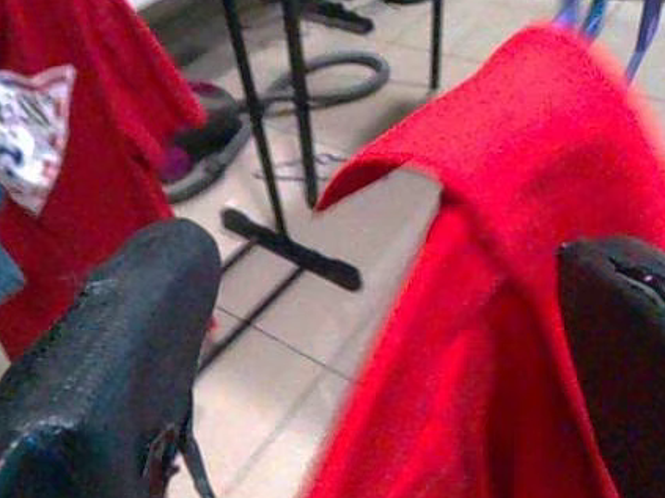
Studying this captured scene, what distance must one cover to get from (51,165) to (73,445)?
0.813m

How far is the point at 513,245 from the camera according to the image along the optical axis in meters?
0.110

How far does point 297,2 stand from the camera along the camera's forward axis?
1.111 m

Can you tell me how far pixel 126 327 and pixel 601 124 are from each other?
0.299ft

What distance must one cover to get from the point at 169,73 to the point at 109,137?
111 mm

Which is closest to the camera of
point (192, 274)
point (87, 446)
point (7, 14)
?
point (87, 446)

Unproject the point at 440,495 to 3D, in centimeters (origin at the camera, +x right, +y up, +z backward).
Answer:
(2.0, -4.4, -11.8)

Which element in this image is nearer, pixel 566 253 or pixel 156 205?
pixel 566 253

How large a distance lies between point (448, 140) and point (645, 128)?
0.133ft

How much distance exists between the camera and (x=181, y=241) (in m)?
0.092

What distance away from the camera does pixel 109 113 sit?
2.497 ft

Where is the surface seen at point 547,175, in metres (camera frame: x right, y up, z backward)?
(0.038, 0.013, -0.113)

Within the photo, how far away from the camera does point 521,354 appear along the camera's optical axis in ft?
0.387

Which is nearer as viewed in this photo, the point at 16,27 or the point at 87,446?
the point at 87,446

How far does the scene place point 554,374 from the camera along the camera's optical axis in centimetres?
11.9

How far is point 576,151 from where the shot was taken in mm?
114

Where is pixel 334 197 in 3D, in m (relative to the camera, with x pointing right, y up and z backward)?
(0.000, 0.011, -0.136)

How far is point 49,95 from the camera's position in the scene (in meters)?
0.749

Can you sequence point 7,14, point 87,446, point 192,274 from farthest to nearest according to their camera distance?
point 7,14 → point 192,274 → point 87,446

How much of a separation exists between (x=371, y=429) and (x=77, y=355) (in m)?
0.053

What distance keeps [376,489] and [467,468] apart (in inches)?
0.87

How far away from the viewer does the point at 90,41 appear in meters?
0.712

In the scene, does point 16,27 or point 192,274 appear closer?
point 192,274
